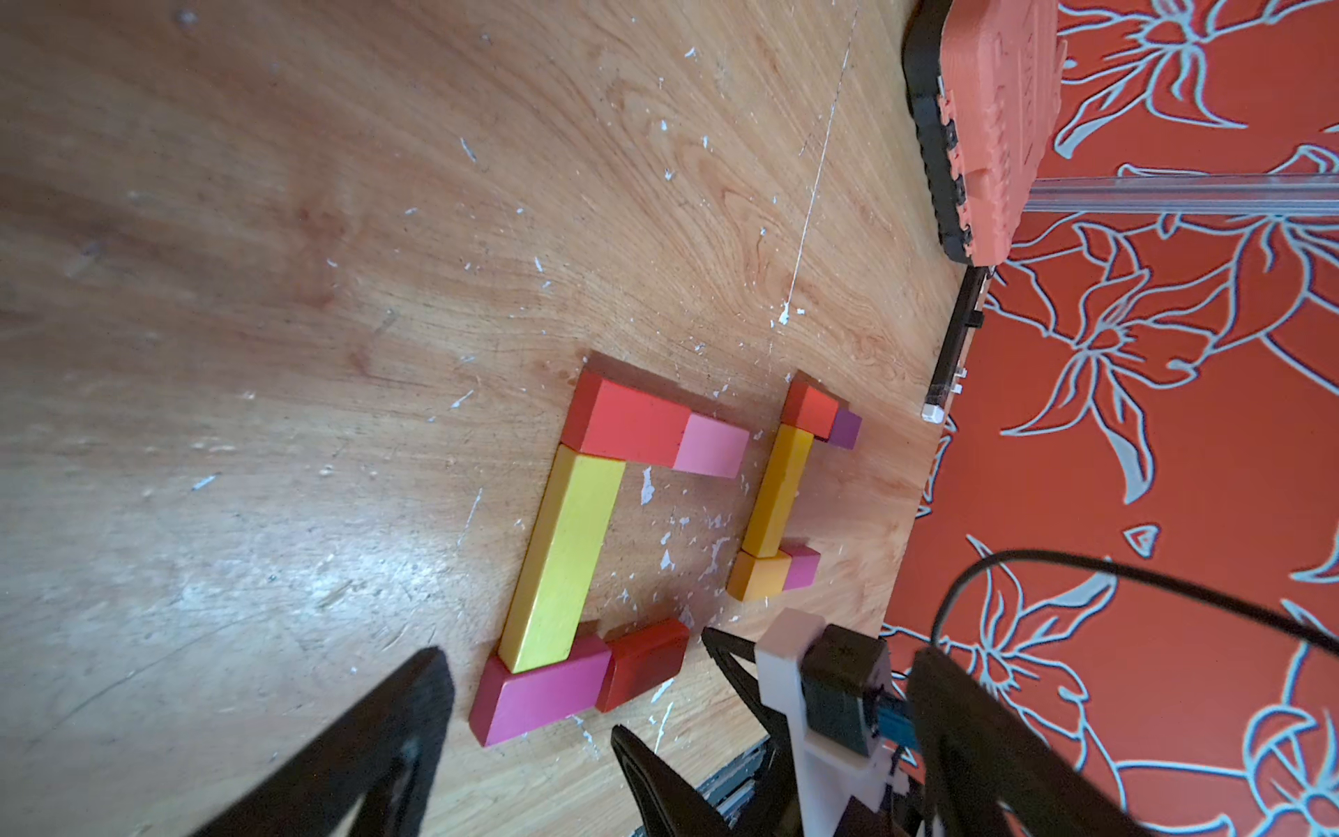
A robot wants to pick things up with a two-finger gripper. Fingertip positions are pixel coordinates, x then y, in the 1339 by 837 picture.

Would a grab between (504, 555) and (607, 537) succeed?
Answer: Yes

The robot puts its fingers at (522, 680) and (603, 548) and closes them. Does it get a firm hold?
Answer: No

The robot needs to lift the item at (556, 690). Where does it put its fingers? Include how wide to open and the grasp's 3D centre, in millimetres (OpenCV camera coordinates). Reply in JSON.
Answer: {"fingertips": [[511, 745], [591, 610]], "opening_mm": 63, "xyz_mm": [-58, 120, 223]}

